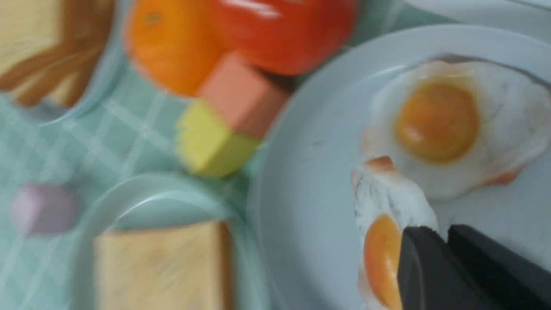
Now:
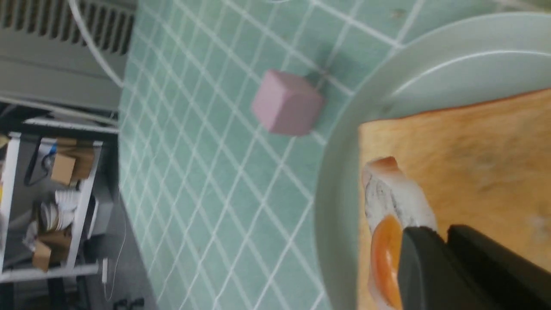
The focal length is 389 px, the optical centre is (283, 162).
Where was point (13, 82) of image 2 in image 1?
out of view
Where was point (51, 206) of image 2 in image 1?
out of view
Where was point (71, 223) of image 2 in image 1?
out of view
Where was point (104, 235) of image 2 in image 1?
out of view
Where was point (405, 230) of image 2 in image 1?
on the gripper
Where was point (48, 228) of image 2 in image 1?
out of view
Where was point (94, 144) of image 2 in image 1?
out of view
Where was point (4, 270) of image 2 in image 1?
out of view
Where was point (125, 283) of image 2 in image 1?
out of view
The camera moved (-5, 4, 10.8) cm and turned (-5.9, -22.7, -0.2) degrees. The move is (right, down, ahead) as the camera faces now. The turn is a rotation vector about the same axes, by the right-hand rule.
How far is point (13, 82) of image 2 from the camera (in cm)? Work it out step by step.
Match in image 1: out of view, so can't triangulate
Estimated depth ≈ 89.4 cm
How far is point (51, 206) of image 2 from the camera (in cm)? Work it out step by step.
Match in image 1: out of view, so can't triangulate
Estimated depth ≈ 274.1 cm
